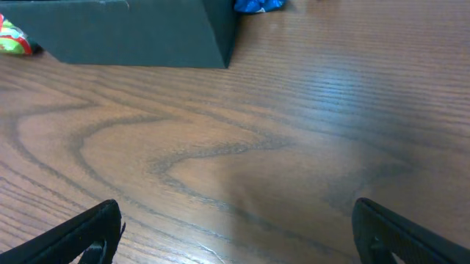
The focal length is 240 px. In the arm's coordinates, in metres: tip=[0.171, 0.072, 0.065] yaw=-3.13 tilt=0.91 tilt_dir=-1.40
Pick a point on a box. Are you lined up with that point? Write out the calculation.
Box: pixel (172, 33)
Going straight down, the gripper lands at: (255, 231)
Error right in the image ≈ -0.056 m
Error up in the image ≈ 0.147 m
Image right, in the arm's axes = (cos(yaw), sin(yaw)) = (cos(-3.13), sin(-3.13)) = (-1.000, -0.012)
Image up, in the arm's axes = (-sin(yaw), cos(yaw)) = (0.012, -1.000)
Move = error right · image right + error up · image up = -0.056 · (-1.000, -0.012) + 0.147 · (0.012, -1.000) = (0.058, -0.146) m
Goal = tip + move = (0.171, 0.072) + (0.058, -0.146) = (0.229, -0.074) m
Length of the move = √(0.058² + (-0.146)²) = 0.157 m
Lined up (within 0.02 m)? 0.157 ≥ 0.02, so no
